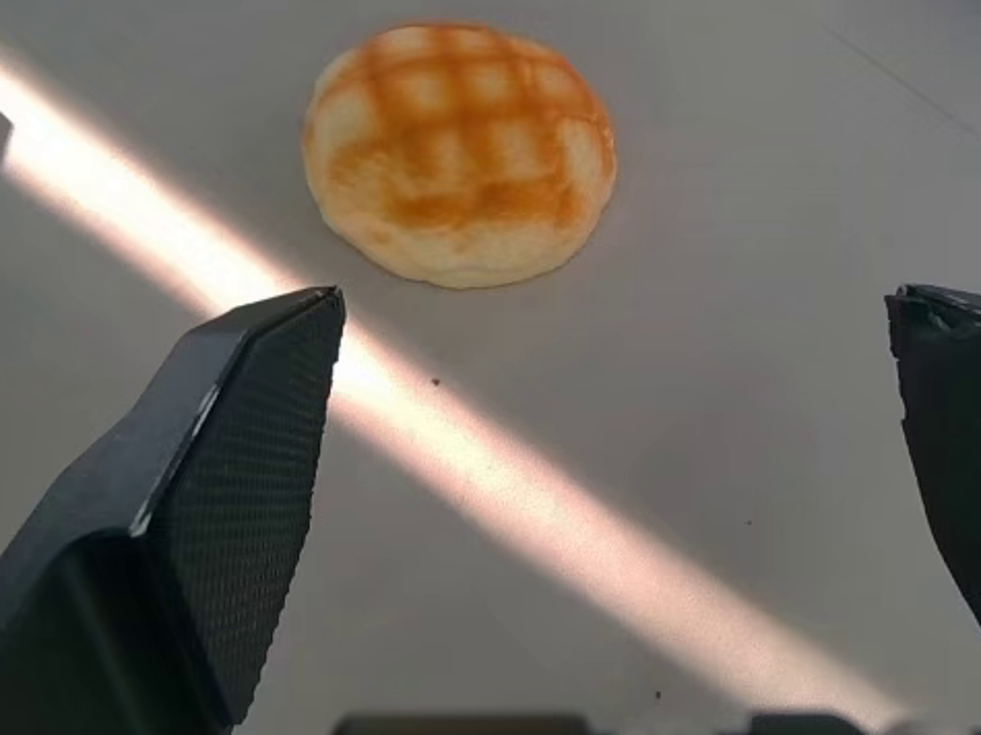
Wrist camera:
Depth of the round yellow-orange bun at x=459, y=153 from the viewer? I'd say 22.2 centimetres.
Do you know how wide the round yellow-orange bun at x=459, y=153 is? roughly 9.1 centimetres
